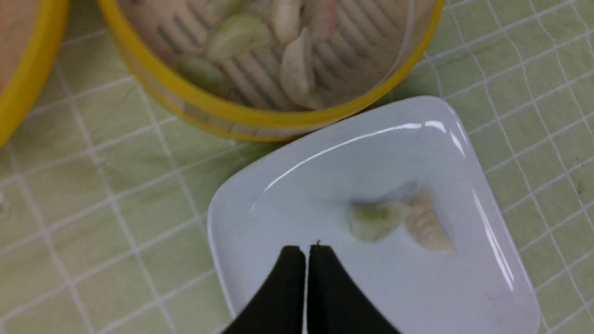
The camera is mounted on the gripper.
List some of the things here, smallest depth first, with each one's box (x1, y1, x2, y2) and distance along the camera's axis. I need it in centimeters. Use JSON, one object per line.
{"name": "yellow-rimmed steamer basket", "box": [0, 0, 69, 147], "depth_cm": 24.8}
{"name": "green dumpling", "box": [176, 54, 232, 97], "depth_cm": 30.6}
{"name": "white dumpling", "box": [279, 27, 324, 110], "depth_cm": 31.3}
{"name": "white dumpling", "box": [271, 0, 302, 45], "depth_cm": 32.1}
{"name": "white dumpling", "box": [348, 201, 412, 243], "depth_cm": 32.9}
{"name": "white square plate", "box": [208, 97, 540, 334], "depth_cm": 33.9}
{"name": "white dumpling", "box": [405, 188, 455, 251], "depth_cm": 35.0}
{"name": "yellow-rimmed steamer basket", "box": [99, 0, 443, 141], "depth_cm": 35.4}

